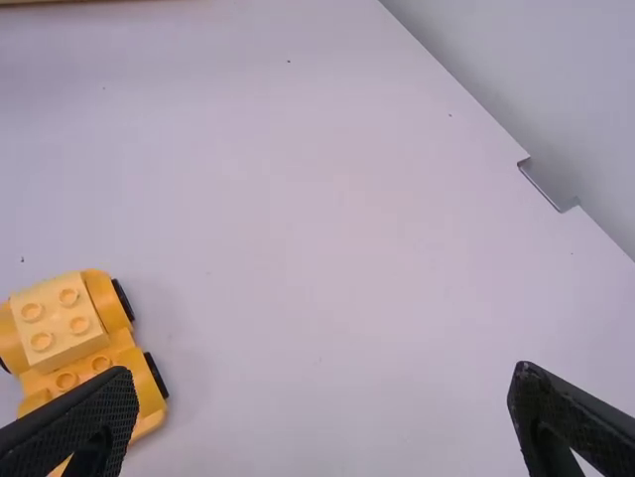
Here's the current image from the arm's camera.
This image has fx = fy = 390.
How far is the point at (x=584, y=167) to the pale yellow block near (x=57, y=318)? about 0.449 m
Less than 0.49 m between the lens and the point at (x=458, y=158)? yes
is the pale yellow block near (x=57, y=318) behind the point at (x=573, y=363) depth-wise no
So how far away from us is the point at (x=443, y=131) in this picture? about 0.387 m
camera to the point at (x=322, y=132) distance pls about 0.345 m
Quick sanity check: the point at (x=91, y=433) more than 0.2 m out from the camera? no
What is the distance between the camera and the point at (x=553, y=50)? about 0.369 m
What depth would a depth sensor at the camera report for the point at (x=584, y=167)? about 0.381 m
